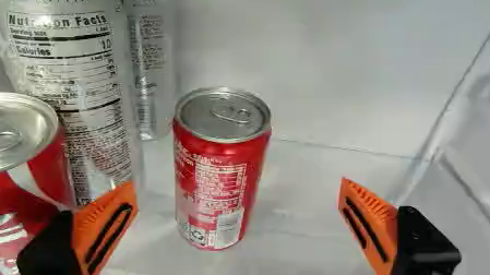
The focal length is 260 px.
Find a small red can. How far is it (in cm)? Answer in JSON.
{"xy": [224, 172], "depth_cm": 13.9}
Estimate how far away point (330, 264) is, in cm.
36.0
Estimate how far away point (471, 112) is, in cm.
26.9
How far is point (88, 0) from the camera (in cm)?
12.5
